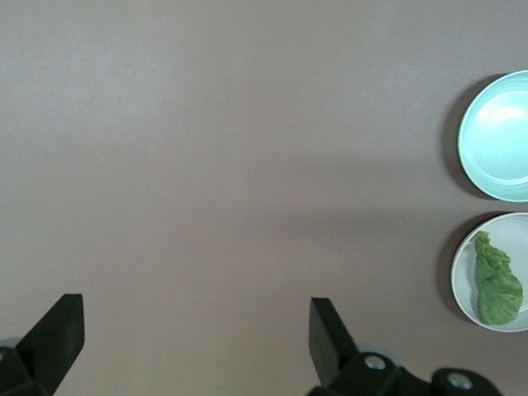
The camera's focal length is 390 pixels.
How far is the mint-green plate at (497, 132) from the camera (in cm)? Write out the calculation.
Real span ≈ 17.8 cm
Edge pixels: (497, 80), (497, 198)
Span in the image = 198 − 80 = 118 px
Depth = focal length × real span ÷ span in the image = 390 × 17.8 ÷ 118 = 58.8 cm
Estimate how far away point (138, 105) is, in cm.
59.2
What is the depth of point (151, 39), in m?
0.58
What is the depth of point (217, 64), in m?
0.58
